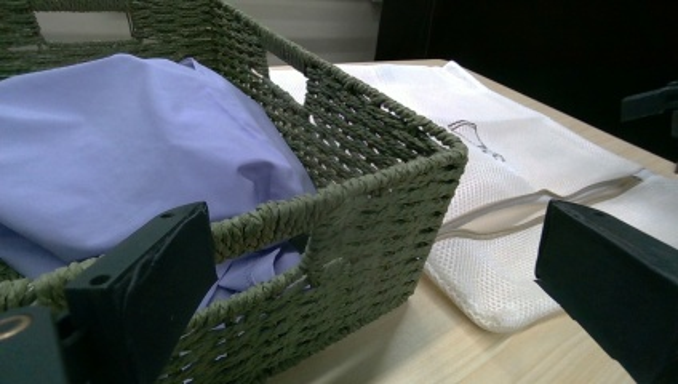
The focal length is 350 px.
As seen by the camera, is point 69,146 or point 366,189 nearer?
point 366,189

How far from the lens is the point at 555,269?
0.280 feet

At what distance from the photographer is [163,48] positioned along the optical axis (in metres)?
0.39

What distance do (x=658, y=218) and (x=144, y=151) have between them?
0.46 meters

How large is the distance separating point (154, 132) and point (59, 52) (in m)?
0.23

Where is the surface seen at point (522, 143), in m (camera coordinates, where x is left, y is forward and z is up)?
(-0.238, 0.450, 0.064)

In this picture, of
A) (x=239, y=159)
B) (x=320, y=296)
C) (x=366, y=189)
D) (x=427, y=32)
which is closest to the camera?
(x=366, y=189)

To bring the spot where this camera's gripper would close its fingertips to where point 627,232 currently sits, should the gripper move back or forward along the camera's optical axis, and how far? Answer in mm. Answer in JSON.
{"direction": "back", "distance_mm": 41}

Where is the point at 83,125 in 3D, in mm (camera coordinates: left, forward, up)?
(173, 234, 45)

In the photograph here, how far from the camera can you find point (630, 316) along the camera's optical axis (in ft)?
0.22

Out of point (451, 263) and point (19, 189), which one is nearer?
point (19, 189)

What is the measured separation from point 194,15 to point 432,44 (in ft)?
4.56

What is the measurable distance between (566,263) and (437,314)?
16.9 centimetres

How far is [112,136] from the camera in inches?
8.95

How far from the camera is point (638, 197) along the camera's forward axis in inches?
14.57

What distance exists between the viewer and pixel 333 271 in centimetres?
16.7

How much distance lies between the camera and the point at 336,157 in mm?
263

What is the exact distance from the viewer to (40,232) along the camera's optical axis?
0.618ft

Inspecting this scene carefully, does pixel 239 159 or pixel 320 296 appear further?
pixel 239 159

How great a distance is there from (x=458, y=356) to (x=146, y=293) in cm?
20.4

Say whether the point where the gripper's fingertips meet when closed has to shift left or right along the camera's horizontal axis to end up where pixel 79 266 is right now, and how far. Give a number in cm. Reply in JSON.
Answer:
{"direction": "left", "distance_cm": 6.9}

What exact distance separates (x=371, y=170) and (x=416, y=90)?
37.5 centimetres

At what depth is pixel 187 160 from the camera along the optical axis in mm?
209

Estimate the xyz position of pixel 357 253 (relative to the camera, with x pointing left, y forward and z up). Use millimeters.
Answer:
(-9, 168, -30)

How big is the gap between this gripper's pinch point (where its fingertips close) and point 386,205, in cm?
4.0

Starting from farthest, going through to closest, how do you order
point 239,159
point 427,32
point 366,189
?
1. point 427,32
2. point 239,159
3. point 366,189

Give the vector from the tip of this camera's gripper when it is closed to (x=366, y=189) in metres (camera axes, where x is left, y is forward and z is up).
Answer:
(-0.001, 0.022, 0.009)
